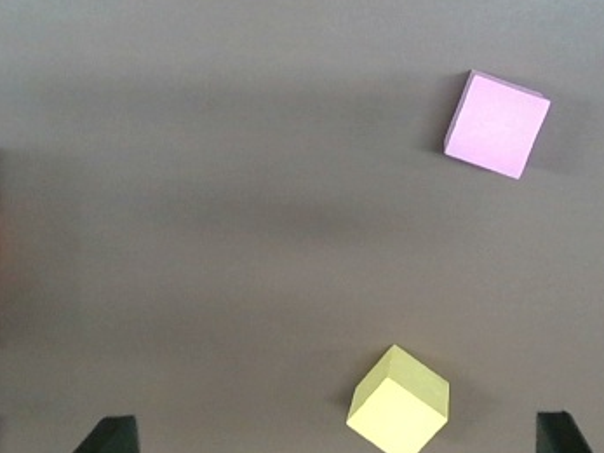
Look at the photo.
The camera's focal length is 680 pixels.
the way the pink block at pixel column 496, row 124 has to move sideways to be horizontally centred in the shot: left.
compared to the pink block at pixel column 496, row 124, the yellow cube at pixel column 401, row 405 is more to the left in this shot.
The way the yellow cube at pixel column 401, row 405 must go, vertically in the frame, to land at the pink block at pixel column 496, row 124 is up.
